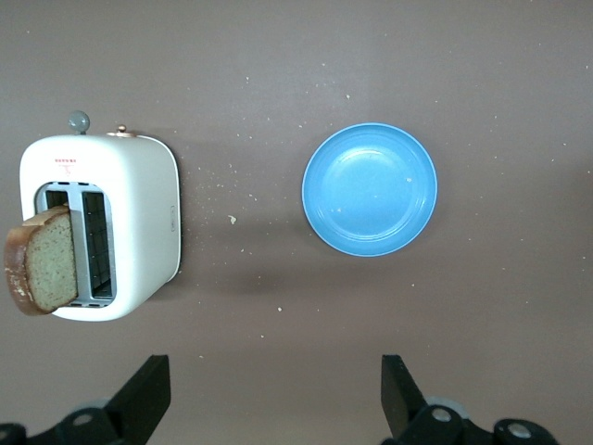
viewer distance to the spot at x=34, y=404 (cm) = 64.6
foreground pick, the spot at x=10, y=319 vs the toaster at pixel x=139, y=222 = toaster at pixel x=139, y=222
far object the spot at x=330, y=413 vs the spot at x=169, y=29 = spot at x=330, y=413
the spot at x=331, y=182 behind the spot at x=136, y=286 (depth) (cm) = 11.3
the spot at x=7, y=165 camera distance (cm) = 55.3
